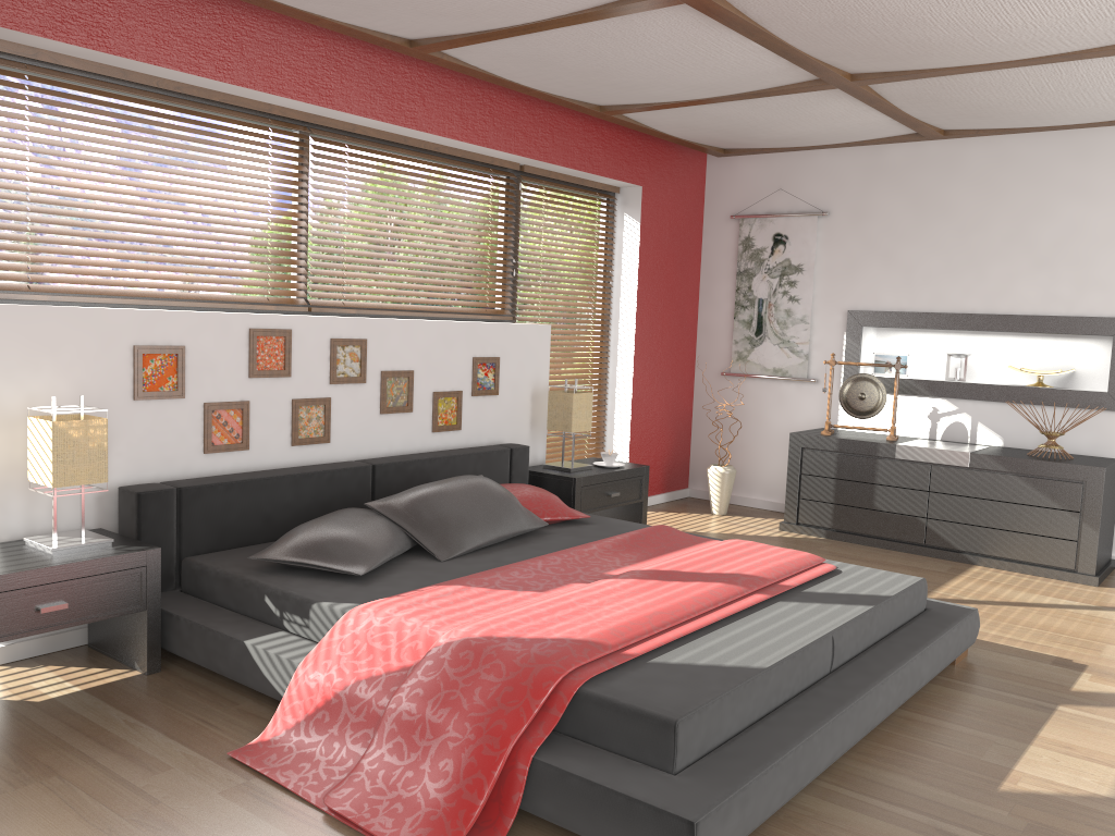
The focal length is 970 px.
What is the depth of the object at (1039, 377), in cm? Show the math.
Edge pixels: (1008, 367), (1074, 370)
Actual size ≈ 38.5 cm
Apparent size = √((1074 - 1008)² + (370 - 367)²) = 66 px
Depth = focal length × actual size / apparent size = 970 × 38.5 / 66 = 565.8 cm
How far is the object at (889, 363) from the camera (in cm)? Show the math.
Edge pixels: (873, 367), (908, 367)
Actual size ≈ 22.5 cm
Apparent size = 908 - 873 = 35 px
Depth = focal length × actual size / apparent size = 970 × 22.5 / 35 = 623.6 cm
